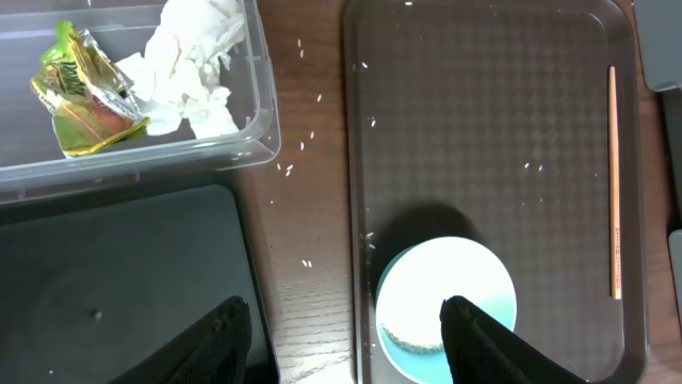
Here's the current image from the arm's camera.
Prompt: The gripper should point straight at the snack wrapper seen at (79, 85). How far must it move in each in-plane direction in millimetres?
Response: left: 189, up: 33

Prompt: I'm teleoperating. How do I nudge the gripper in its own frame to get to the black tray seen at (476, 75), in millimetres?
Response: right: 128, up: 27, forward: 279

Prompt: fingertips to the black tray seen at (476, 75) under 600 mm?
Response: yep

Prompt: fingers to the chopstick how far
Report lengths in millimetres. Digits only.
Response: 390

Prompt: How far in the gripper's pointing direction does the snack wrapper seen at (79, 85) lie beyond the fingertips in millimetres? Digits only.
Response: 182

